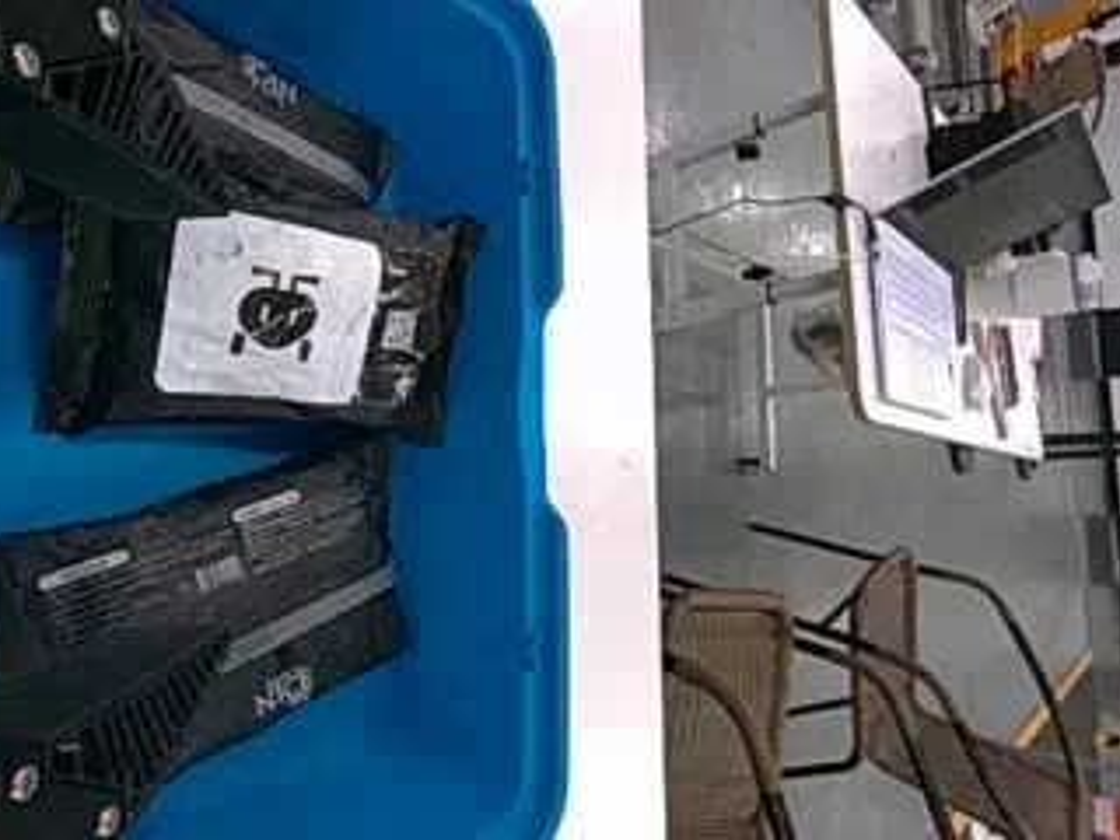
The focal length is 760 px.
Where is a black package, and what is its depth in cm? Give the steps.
Position in the image: (274, 316)
Edges: (56, 316), (455, 327)
Apparent size = √((455 - 56)² + (327 - 316)²) = 399 px
True size ≈ 12.9 cm
Depth = focal length · true size / apparent size = 760 · 12.9 / 399 = 24.6 cm
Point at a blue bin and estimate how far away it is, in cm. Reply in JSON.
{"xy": [425, 754], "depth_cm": 29.9}
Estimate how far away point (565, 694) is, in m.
0.28
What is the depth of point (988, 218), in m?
1.06
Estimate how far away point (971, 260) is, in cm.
119.8
